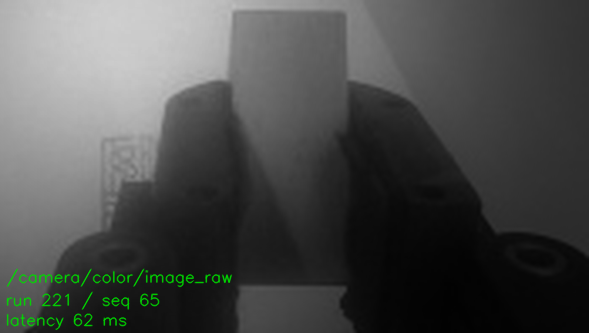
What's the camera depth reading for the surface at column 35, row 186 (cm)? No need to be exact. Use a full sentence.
The distance from the camera to the surface at column 35, row 186 is 16 cm.
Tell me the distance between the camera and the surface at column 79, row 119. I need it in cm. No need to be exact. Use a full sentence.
The surface at column 79, row 119 sits 16 cm from the camera.
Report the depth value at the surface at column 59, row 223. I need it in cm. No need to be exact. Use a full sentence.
The surface at column 59, row 223 has a depth from the camera of 16 cm.
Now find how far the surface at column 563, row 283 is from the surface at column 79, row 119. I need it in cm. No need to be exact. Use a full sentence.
The direct distance between the surface at column 79, row 119 and the surface at column 563, row 283 works out to 12 cm.
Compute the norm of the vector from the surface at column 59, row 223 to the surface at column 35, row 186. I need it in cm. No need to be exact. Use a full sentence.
Taking depth into account, the surface at column 59, row 223 and the surface at column 35, row 186 are 1 cm apart.
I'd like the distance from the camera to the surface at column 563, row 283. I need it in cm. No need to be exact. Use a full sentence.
In camera coordinates, the surface at column 563, row 283 has a depth of 7 cm.
